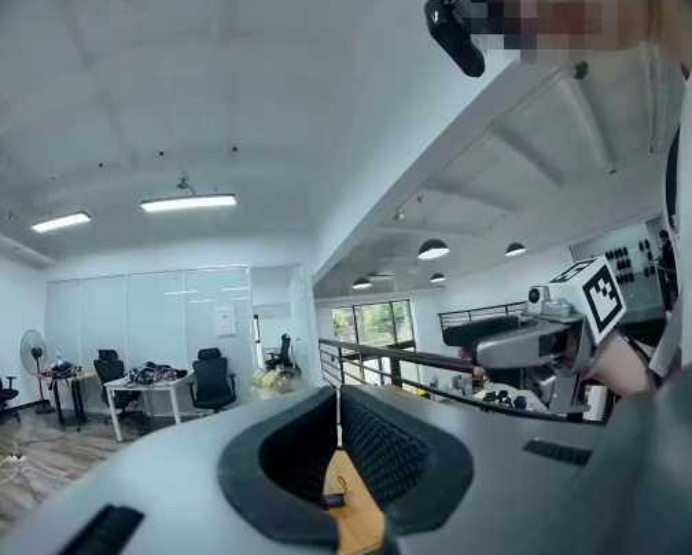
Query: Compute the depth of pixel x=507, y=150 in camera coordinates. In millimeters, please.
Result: It's 3094 millimeters away.
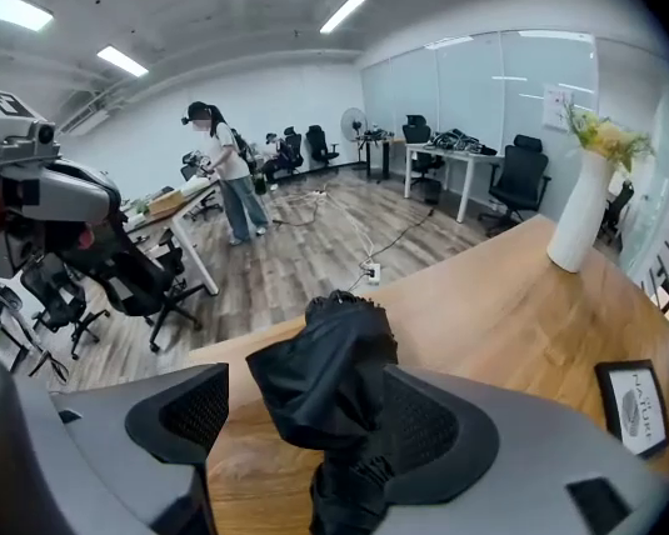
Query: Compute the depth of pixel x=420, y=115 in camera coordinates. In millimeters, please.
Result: It's 2237 millimeters away.
